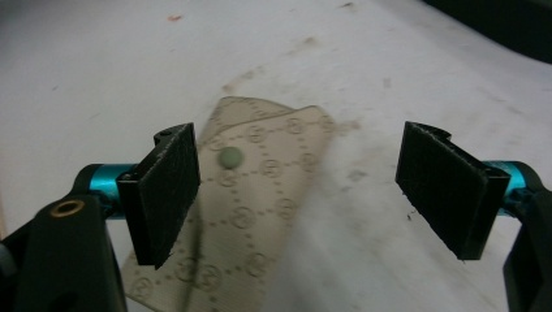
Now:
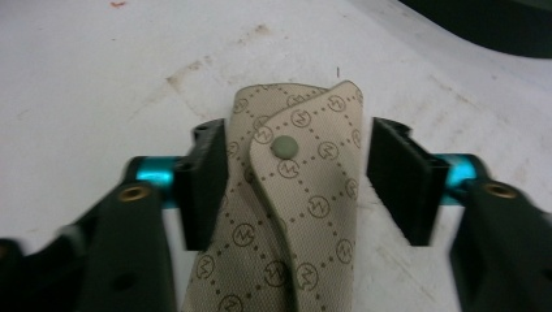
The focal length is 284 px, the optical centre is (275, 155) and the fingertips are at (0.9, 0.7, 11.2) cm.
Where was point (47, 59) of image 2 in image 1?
[114, 68]
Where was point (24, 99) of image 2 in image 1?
[94, 104]
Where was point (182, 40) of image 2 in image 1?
[236, 52]
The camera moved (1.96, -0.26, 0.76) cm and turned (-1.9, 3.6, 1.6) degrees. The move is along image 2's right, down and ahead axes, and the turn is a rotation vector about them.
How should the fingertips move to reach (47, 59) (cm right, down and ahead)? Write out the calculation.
Same point in image 1: (114, 68)
Lens distortion: small
Corrected for the turn = (114, 68) rotated by (1.9, -3.6, -1.6) degrees = (85, 59)
Disparity in x = 85 - 47 = 38 px
Pixels from centre = 85 - 275 = -190 px
Depth = (focal length * move right - pixels from centre * move ahead) / disparity = (284 * 1.96 - (-190) * 0.76) / 38 = (556.64 - (-144.4)) / 38 = 701.04 / 38 = 18.4 cm
Right of the camera: about -14.9 cm
Down from the camera: about -6.3 cm
Offset = (right, down, depth) - fingertips = (-14.9, -6.3, 18.4) - (0.9, 0.7, 11.2) = (-15.8, -7.0, 7.2) cm
Between the fingers? no
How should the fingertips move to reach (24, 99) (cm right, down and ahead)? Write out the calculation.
Same point in image 1: (94, 104)
Lens distortion: small
Corrected for the turn = (94, 104) rotated by (1.9, -3.6, -1.6) degrees = (65, 97)
Disparity in x = 65 - 24 = 41 px
Pixels from centre = 65 - 275 = -210 px
Depth = (focal length * move right - pixels from centre * move ahead) / disparity = (284 * 1.96 - (-210) * 0.76) / 41 = (556.64 - (-159.6)) / 41 = 716.24 / 41 = 17.5 cm
Right of the camera: about -15.7 cm
Down from the camera: about -3.5 cm
Offset = (right, down, depth) - fingertips = (-15.7, -3.5, 17.5) - (0.9, 0.7, 11.2) = (-16.6, -4.2, 6.3) cm
Between the fingers? no
